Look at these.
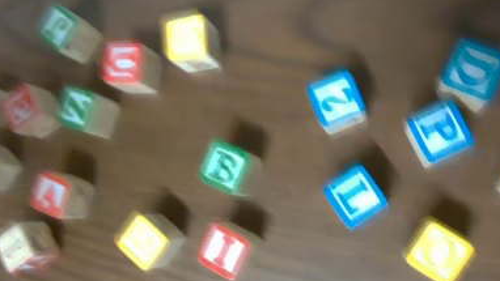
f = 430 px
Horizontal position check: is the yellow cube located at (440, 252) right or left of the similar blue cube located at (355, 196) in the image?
right
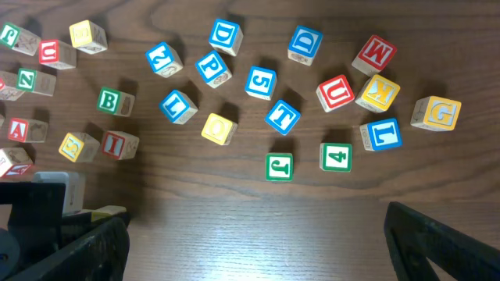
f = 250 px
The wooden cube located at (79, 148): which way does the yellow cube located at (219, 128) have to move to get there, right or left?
left
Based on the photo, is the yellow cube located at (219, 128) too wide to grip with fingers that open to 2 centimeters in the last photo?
Yes
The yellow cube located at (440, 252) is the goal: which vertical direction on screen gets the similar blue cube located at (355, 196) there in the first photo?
down
